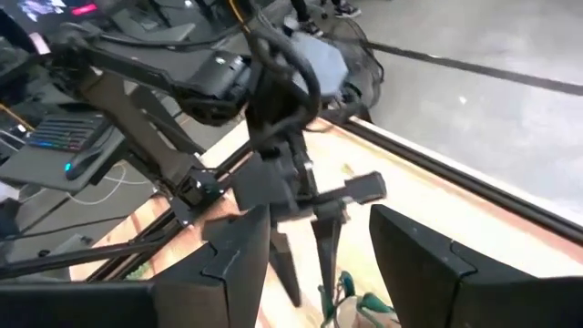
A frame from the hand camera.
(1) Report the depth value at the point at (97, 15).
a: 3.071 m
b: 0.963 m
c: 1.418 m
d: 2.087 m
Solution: b
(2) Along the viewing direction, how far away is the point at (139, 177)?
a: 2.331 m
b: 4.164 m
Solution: a
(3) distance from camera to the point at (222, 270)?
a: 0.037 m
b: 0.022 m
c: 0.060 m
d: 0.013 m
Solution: c
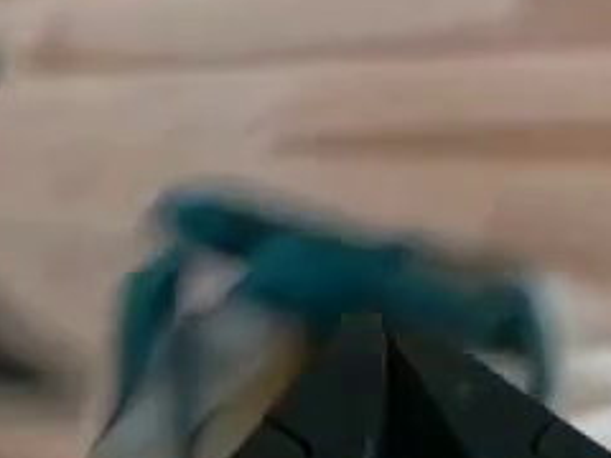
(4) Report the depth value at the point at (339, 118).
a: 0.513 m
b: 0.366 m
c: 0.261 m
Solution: b
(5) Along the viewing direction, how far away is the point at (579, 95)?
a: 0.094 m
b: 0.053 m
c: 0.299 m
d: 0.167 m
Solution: c
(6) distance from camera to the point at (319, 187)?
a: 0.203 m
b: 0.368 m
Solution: b
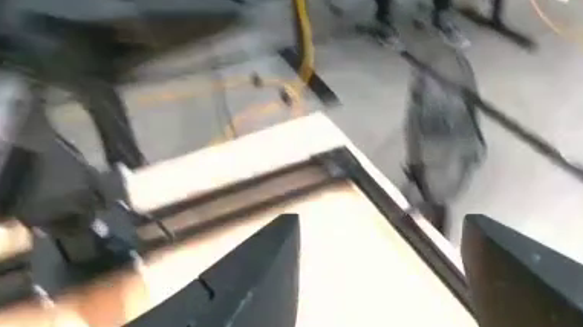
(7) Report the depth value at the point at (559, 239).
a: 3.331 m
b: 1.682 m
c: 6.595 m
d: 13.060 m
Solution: b
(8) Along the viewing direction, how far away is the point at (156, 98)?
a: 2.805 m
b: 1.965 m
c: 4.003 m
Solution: a
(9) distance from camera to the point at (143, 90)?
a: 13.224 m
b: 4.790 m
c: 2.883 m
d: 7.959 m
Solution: c
